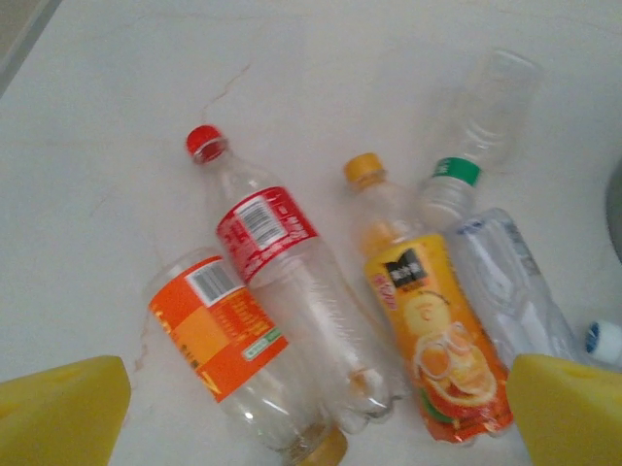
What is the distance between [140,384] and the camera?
26.6cm

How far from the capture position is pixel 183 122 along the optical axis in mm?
345

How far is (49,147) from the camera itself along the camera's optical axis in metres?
0.326

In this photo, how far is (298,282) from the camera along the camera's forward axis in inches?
9.80

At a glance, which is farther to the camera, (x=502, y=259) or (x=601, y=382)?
(x=502, y=259)

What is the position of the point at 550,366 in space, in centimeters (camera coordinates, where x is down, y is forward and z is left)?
(2.9, 8.1, -5.1)

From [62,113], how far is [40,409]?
35.3 cm

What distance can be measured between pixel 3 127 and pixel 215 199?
0.199 metres

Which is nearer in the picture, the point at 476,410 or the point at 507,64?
the point at 476,410

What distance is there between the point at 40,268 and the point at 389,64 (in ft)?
1.186

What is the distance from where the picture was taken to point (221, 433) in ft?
0.842

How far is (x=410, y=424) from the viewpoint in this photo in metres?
0.266

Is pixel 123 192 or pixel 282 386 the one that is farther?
pixel 123 192

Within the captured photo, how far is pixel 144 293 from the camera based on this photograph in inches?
11.36

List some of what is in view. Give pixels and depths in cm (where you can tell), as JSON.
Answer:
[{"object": "red-label bottle", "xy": [267, 234], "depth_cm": 24.7}, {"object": "clear green-ringed bottle", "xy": [466, 146]}, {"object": "orange-label bottle", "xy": [219, 331], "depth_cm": 22.4}, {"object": "yellow juice bottle", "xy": [428, 340], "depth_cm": 23.7}]

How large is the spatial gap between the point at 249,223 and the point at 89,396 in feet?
0.574

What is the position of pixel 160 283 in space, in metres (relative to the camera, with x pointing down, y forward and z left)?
(0.032, 0.235, 0.093)

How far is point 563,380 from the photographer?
7.5cm
